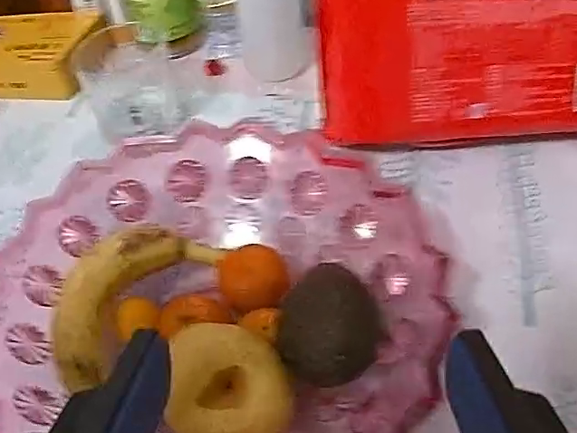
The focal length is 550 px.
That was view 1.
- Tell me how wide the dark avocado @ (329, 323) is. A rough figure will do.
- About 2 inches
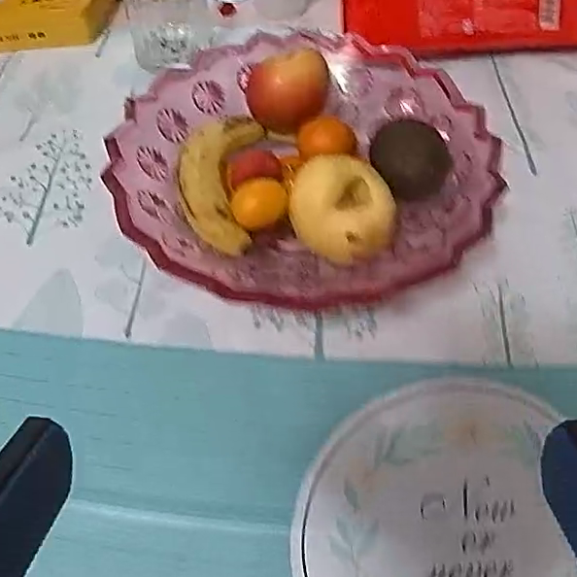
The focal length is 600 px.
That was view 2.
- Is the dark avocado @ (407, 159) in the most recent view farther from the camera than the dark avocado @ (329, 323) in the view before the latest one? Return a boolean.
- True
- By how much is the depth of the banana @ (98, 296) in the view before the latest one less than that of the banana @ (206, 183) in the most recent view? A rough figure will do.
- 4 inches
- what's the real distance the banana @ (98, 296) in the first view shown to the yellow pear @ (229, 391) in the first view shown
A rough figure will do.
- About 4 inches
